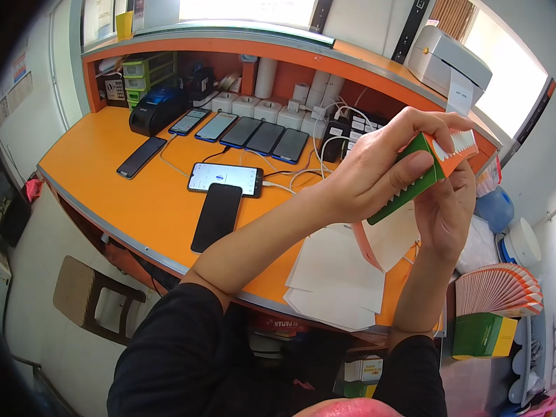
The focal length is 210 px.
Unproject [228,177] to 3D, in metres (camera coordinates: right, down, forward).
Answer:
(-0.113, -0.071, 0.475)

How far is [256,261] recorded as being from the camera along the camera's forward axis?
0.795 feet

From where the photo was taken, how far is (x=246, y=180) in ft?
1.564

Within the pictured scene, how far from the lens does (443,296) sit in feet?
0.693

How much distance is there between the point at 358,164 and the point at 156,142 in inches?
23.44

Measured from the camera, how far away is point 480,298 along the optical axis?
0.286 metres

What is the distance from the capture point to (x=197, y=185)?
0.455 m

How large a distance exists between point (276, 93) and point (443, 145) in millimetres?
719

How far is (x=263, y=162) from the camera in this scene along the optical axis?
535 mm

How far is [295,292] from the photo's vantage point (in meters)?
0.341

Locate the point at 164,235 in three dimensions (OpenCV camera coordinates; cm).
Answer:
(-22.7, 5.2, 38.0)

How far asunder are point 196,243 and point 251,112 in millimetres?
468

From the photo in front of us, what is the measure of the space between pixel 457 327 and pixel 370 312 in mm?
273

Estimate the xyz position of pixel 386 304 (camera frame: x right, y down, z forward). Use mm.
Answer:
(209, 191, 349)

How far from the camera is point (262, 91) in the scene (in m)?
0.697

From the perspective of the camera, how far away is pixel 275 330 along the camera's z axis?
73.4 centimetres
